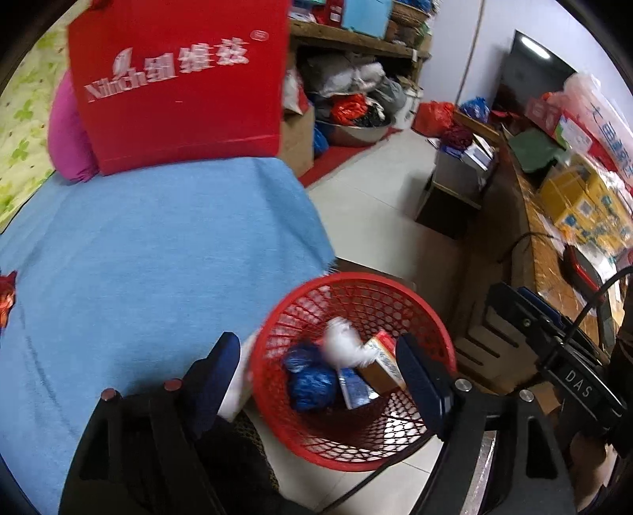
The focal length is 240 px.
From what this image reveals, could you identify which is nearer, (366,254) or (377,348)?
(377,348)

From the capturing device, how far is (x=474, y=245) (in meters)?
0.641

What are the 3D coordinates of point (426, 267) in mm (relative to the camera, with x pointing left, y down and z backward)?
(-390, -13, -800)

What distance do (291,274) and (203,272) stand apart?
0.352 feet

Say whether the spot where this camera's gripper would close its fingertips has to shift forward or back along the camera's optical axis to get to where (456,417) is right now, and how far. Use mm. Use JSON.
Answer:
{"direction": "back", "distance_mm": 75}

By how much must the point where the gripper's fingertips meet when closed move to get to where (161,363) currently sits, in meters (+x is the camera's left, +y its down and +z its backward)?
(0.137, 0.047, -0.042)

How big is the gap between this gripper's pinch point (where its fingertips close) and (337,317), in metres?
0.243

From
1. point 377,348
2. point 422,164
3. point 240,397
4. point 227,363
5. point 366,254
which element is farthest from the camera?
point 422,164

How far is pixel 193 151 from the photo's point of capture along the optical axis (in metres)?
0.305

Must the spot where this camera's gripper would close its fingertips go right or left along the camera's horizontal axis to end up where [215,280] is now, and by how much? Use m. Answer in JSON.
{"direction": "left", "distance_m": 0.100}

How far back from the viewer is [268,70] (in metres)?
0.224

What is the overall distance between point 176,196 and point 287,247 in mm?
169

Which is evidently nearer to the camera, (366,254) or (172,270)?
(172,270)

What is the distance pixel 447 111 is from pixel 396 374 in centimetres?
197.8

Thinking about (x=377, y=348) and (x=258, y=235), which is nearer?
(x=258, y=235)

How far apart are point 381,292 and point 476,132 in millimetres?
1970

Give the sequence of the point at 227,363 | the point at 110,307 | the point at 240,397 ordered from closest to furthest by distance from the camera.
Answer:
the point at 227,363 → the point at 110,307 → the point at 240,397

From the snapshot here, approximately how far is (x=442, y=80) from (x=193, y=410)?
2.442 meters

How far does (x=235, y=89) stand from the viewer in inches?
9.19

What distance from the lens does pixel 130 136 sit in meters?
0.245

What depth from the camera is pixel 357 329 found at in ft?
1.284

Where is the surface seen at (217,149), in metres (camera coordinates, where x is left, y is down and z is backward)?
(0.149, -0.185, -0.311)

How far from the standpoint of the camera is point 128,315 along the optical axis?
7.20 inches

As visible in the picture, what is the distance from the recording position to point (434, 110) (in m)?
1.361

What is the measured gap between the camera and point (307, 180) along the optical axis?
39.60 inches

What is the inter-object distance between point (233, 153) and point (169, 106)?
0.128 meters

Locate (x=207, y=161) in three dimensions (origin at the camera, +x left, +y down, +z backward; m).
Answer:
(0.167, -0.169, -0.319)
